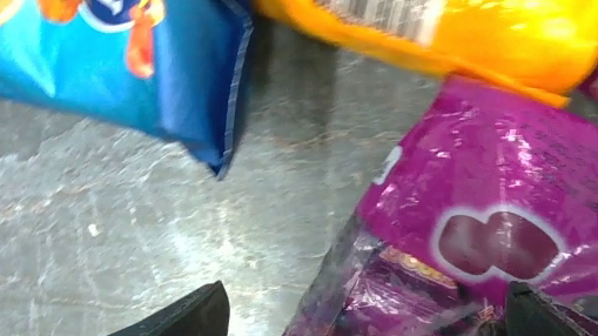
<question>To look directly at the purple grape bag @ (516, 194), should a person sharing the camera's viewpoint turn left or right?</question>
<answer>right</answer>
<question>Which way, right or left, is the correct direction to pan the camera to centre the orange bag @ (491, 17)?</question>
<answer>right</answer>
<question>Which side should I shove the orange bag @ (491, 17) from, left or right, so it slides out of the frame across the more distant side edge?</question>
<answer>right</answer>
